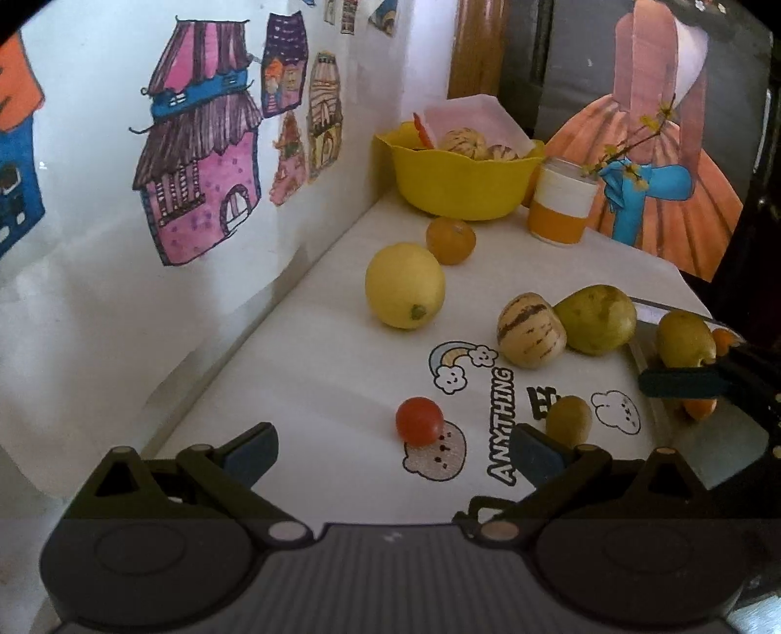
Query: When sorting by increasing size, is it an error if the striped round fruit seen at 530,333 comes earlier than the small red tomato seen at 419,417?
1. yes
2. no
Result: 1
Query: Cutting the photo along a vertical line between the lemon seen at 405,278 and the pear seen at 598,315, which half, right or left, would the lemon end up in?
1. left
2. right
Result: 1
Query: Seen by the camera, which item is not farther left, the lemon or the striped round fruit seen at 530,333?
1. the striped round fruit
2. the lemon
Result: 1
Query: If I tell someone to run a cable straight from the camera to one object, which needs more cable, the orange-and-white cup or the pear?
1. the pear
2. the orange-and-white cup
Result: 2
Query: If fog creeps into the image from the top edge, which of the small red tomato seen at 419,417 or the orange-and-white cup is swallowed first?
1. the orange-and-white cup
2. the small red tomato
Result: 1
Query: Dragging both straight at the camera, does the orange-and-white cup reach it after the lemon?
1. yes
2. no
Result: 1
